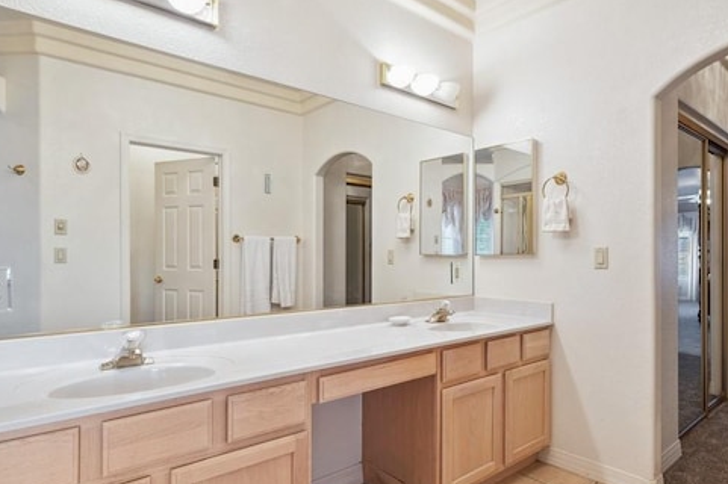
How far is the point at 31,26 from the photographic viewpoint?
5.27ft

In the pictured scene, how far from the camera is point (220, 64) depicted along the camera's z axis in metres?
1.96

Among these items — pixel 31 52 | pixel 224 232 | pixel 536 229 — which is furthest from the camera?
pixel 536 229

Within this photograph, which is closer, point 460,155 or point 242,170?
point 242,170

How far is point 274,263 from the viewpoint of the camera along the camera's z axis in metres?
2.15

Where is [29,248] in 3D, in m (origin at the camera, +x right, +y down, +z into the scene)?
(-1.10, 0.02, 1.62)

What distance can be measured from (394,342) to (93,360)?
3.62 ft

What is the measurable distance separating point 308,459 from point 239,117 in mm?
1429

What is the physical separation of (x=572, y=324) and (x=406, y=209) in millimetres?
1132

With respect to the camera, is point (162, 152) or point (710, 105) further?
point (710, 105)

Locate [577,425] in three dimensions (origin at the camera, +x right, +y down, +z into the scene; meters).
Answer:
(1.17, 1.00, 2.35)

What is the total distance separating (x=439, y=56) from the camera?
8.93 feet

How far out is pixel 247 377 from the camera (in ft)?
4.70

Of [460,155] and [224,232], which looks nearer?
[224,232]

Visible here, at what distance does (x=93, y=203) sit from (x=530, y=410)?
2.23m

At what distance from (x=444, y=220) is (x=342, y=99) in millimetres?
979

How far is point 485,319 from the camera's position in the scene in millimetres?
2579

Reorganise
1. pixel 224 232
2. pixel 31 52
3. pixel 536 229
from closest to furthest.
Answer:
pixel 31 52 → pixel 224 232 → pixel 536 229

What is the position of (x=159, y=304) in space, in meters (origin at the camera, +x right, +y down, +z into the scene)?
(-0.79, 0.25, 1.85)

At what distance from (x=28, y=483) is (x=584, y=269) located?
233 centimetres

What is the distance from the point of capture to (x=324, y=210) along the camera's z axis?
2354mm

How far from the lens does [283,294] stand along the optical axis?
85.0 inches

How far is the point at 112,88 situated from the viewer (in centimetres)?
176
